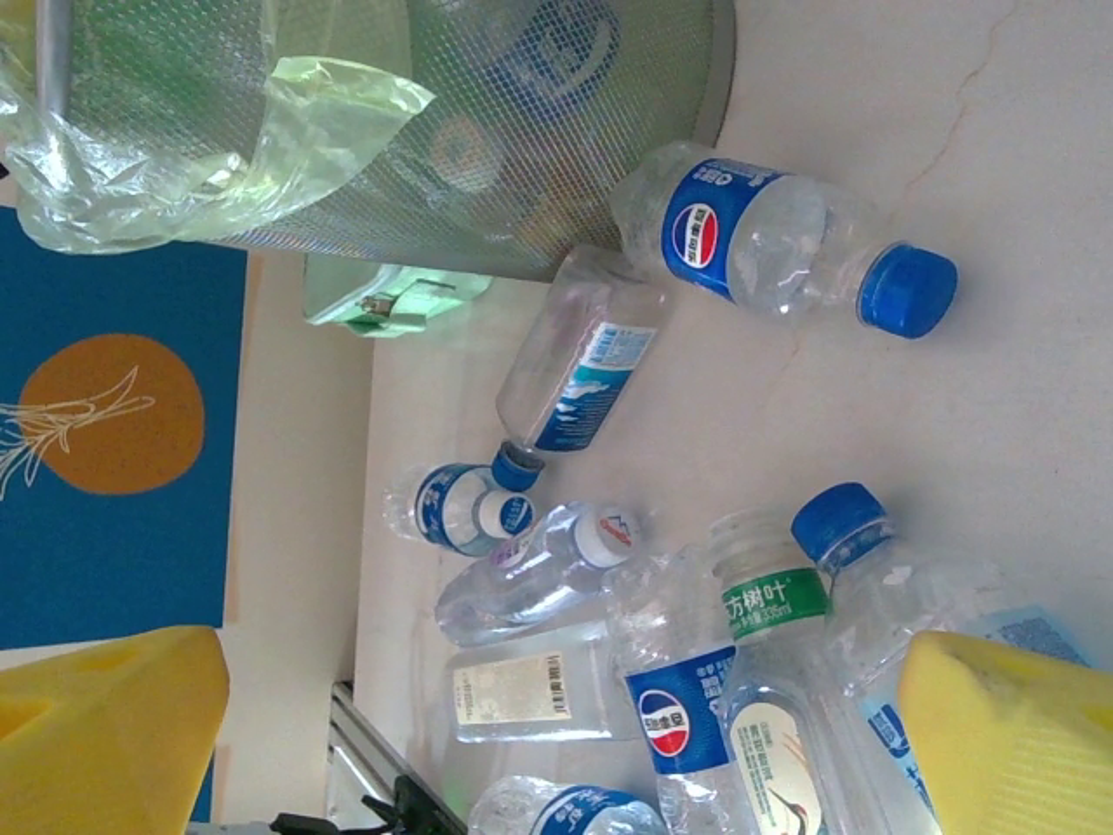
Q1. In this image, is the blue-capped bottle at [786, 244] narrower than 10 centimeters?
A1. Yes.

